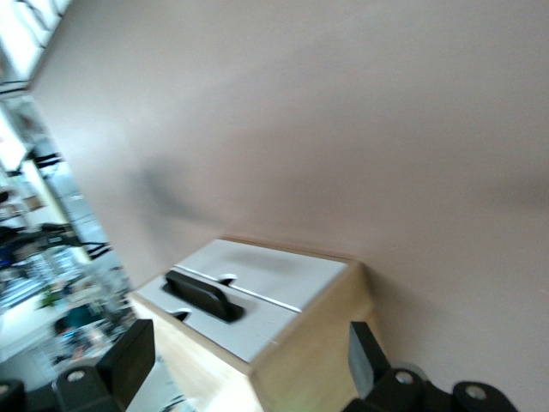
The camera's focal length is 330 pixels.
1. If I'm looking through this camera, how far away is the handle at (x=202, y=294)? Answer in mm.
424
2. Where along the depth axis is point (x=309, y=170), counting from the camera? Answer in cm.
42.4
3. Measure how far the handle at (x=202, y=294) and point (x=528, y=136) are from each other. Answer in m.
0.374
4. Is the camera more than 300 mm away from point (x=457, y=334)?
yes
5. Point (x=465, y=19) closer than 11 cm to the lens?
no
